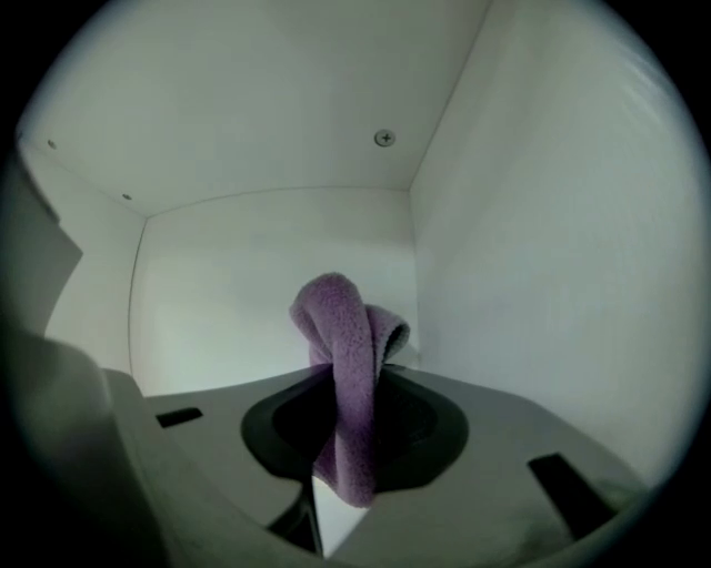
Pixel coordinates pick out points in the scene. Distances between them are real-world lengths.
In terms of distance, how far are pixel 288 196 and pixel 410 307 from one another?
0.153 metres

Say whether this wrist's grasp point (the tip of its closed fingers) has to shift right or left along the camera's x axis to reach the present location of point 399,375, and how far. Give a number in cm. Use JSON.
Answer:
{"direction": "right", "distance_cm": 3.0}

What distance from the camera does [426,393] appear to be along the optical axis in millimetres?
62

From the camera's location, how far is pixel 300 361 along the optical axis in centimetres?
12.7

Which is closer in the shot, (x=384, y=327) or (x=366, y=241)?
(x=384, y=327)

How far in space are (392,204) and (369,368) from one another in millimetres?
139

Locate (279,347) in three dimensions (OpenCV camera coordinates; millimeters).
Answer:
(-64, 55, 128)

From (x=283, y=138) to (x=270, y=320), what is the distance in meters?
0.142

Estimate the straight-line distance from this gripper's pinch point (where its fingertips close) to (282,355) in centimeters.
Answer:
5.9

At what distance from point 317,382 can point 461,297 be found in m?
0.086

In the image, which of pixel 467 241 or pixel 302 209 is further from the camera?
pixel 302 209

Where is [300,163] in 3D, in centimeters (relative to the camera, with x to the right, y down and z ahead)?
(-4.6, -9.8, 11.7)

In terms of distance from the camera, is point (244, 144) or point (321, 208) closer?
point (244, 144)

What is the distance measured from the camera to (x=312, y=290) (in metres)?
0.096

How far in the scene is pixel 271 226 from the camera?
143 mm

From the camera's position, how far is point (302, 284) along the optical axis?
0.446ft

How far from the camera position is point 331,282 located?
0.096 m

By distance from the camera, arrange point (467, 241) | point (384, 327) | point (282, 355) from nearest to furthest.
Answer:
point (467, 241), point (384, 327), point (282, 355)

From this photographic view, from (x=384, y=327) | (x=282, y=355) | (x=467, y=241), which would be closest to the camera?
(x=467, y=241)

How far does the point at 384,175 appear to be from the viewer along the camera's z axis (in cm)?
13.3

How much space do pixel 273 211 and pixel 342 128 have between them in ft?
0.317

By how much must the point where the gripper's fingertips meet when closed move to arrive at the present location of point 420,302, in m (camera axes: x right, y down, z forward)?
(0.057, -0.037, 0.019)

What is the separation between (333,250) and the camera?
0.141m

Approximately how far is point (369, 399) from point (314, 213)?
0.150 metres

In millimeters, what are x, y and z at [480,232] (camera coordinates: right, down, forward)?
(54, -22, 62)

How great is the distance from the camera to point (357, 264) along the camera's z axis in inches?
5.50

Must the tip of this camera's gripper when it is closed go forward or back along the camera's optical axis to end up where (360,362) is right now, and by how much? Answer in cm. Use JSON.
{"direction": "back", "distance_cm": 2.4}
